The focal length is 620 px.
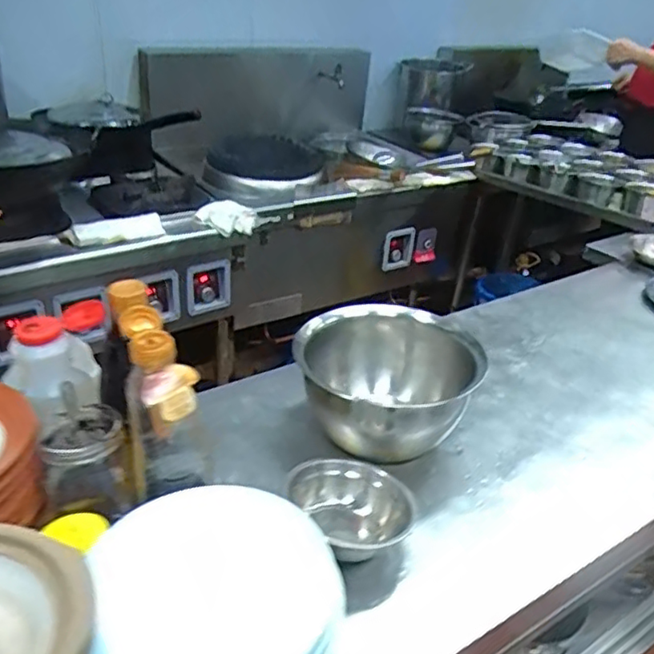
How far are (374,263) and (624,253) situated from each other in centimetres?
84.3

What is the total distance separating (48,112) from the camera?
2.14 metres

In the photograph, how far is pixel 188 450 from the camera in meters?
0.76

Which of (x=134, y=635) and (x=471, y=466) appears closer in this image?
(x=134, y=635)

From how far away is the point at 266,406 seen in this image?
103.4cm

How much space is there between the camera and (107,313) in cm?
80.3

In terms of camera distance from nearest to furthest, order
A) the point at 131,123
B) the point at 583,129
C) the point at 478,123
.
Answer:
the point at 131,123 < the point at 478,123 < the point at 583,129

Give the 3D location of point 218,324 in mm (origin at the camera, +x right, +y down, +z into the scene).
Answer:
(-336, -9, 1904)

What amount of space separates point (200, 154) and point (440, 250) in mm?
940

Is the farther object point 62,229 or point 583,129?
point 583,129

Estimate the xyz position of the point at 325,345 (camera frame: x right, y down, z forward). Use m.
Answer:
(-0.002, 0.029, 0.985)

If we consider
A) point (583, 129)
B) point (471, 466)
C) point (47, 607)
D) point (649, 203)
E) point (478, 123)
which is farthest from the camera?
point (583, 129)

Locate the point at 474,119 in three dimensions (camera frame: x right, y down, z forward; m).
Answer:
(0.539, -0.759, 2.254)

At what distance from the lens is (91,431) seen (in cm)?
77.1

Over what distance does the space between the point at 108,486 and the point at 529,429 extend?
2.042 ft

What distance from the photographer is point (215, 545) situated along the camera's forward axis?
66.2cm

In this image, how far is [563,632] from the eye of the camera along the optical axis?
104.9cm

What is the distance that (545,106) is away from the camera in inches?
104.18

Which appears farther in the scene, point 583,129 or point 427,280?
point 583,129

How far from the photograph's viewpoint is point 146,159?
2359 mm

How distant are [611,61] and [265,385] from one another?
1.84 metres

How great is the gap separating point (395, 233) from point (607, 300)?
2.861 feet

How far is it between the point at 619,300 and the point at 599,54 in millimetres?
1209
